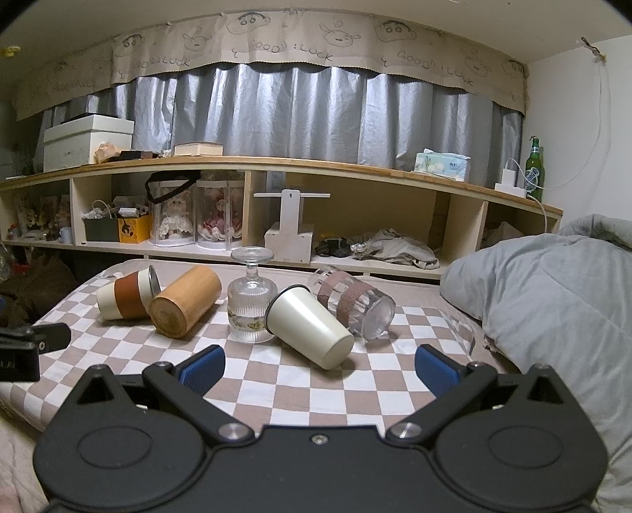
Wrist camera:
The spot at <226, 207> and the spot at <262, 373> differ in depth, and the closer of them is the spot at <262, 373>.
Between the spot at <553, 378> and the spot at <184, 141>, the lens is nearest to the spot at <553, 378>.
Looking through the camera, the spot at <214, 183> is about 801 millimeters away.
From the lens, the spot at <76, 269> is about 839 millimeters away.
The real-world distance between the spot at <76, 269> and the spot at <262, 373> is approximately 1019 millimeters.
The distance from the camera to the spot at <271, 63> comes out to 884 millimeters.
